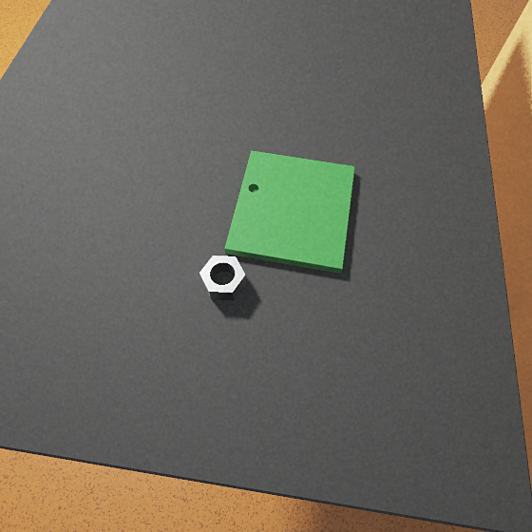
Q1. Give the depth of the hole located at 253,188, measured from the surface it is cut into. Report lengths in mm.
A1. 5 millimeters

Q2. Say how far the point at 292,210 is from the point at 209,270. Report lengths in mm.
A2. 114 millimeters

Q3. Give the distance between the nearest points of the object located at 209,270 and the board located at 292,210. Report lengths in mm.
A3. 12 millimeters

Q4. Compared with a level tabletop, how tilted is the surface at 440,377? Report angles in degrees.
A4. 0°

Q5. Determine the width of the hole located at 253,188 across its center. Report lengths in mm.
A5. 12 millimeters

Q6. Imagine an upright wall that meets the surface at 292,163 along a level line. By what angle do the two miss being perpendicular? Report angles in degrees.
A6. 0°

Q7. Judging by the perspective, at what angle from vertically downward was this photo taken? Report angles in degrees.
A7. 27°

